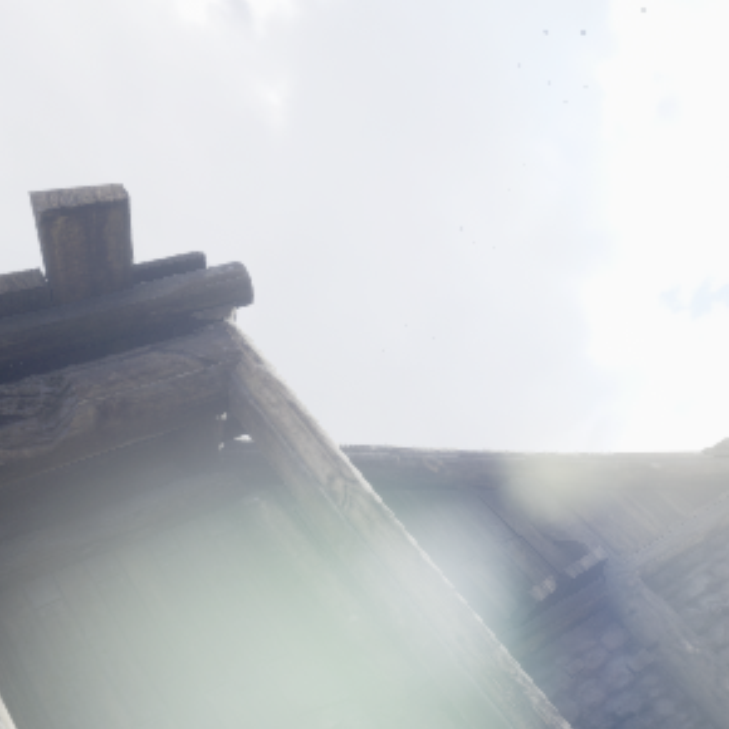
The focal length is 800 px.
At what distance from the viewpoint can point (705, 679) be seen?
6232mm

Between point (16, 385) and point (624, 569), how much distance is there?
511 cm

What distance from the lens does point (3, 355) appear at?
5.33 m

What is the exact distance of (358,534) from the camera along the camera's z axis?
4.70m

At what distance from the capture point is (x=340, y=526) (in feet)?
15.7

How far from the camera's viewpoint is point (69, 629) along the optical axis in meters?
6.45

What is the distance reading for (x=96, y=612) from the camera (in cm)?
657

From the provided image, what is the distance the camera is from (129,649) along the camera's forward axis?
20.8 feet

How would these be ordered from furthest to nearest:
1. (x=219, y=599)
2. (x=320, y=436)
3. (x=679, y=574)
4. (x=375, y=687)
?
(x=679, y=574)
(x=219, y=599)
(x=375, y=687)
(x=320, y=436)

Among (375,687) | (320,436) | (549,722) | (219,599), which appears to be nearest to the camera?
(549,722)

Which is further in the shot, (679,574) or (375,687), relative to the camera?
(679,574)

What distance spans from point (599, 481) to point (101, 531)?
15.3 ft

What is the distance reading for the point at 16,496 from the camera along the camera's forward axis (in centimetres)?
669

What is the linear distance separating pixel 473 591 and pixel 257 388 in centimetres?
290

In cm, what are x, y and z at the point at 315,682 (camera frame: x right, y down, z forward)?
(-39, 257, 625)

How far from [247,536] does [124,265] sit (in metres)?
2.74

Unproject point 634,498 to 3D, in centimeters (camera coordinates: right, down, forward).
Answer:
(282, 141, 793)

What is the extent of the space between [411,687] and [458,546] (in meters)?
1.61

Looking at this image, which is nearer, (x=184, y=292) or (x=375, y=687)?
(x=184, y=292)

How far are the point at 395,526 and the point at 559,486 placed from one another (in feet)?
12.0

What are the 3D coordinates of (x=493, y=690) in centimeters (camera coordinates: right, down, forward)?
(68, 174, 399)

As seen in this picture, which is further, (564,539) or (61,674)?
(564,539)

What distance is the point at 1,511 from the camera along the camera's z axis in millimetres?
6668
